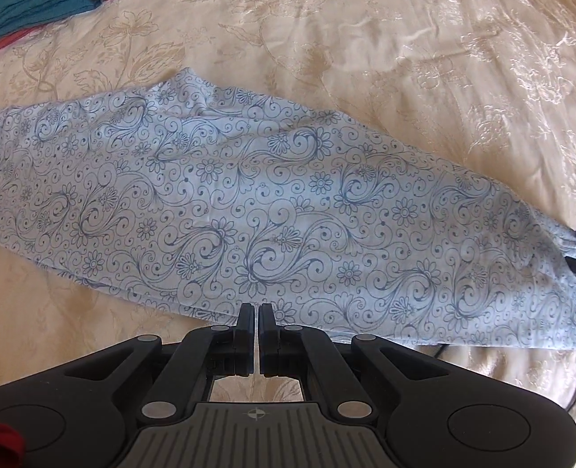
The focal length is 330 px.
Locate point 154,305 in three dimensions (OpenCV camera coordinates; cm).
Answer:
(-9.5, 5.1, 22.0)

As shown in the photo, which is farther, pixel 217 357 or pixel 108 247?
pixel 108 247

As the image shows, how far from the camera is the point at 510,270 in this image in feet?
0.760

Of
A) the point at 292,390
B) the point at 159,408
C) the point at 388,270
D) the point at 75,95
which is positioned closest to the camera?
the point at 159,408

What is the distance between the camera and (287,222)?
236 mm

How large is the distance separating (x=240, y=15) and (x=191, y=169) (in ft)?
0.624

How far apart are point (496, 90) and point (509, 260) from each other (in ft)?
0.619

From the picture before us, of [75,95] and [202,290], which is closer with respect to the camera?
[202,290]

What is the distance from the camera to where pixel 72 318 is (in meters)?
0.214

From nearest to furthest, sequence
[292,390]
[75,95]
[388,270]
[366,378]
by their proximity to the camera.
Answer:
[366,378] → [292,390] → [388,270] → [75,95]

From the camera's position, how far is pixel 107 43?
279 millimetres

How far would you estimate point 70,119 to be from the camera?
0.247m

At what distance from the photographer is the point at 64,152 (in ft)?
0.806

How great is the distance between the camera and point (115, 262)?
226 mm

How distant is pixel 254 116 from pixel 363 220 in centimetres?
11.8

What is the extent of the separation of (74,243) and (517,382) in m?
0.384

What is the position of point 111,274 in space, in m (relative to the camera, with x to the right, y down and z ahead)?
(-0.132, 0.030, 0.223)

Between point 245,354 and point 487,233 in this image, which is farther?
point 487,233

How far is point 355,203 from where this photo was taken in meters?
0.241

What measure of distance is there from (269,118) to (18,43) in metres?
0.418

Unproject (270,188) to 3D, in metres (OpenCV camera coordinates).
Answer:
(-0.013, -0.033, 0.236)

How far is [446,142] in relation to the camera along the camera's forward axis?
26.8 centimetres

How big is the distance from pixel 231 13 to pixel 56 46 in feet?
0.760
